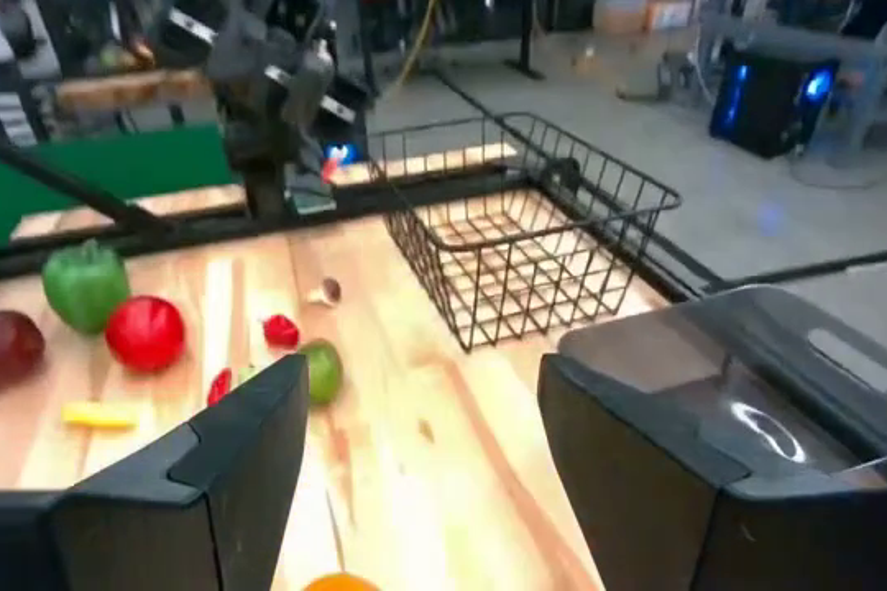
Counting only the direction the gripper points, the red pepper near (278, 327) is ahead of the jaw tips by 357 mm.
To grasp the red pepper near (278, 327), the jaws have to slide left.
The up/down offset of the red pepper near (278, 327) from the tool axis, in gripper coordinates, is 149 mm down.
